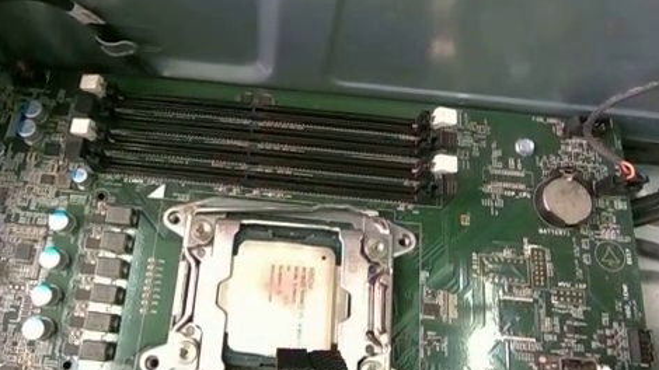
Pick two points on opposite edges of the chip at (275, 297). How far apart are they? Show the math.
Real span ≈ 4.3 cm
Opposite edges: (220, 297), (334, 297)
Span in the image = 334 − 220 = 114 px
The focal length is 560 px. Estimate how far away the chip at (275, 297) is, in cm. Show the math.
Depth = focal length × real span ÷ span in the image = 560 × 4.3 ÷ 114 = 21.1 cm
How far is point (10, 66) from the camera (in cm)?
25.3
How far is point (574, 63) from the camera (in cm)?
20.9
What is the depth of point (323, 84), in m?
0.245
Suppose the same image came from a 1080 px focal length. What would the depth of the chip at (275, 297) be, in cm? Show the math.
Depth = focal length × real span ÷ span in the image = 1080 × 4.3 ÷ 114 = 40.7 cm
